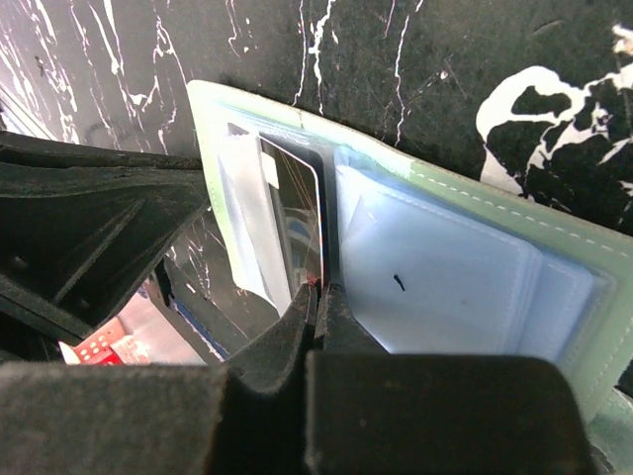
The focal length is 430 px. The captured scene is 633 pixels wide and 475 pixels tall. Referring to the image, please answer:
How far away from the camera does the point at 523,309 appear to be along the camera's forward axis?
3.78 inches

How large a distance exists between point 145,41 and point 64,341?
0.127 meters

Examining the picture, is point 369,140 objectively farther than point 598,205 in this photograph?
Yes

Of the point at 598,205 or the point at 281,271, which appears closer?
the point at 598,205

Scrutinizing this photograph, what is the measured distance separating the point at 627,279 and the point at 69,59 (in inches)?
12.31

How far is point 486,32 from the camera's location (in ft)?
0.269

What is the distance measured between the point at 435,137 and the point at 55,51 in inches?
11.31

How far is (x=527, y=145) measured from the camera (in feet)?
0.282

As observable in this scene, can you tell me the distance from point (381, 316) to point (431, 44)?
0.080 meters

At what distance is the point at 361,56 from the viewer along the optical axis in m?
0.107

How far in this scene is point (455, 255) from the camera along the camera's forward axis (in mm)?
104

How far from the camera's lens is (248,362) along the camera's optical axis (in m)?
0.080

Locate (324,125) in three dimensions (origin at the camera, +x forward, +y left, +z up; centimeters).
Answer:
(12.5, -0.3, 3.3)

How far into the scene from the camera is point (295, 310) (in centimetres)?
11.4

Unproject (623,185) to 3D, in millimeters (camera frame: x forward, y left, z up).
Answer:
(76, -57, 10)

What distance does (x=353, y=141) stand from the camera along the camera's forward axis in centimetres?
11.9

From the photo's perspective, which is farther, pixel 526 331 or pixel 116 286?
pixel 116 286

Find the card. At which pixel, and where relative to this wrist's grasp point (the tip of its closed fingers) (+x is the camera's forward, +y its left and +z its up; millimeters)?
[297,208], offset (-5, 8, 29)
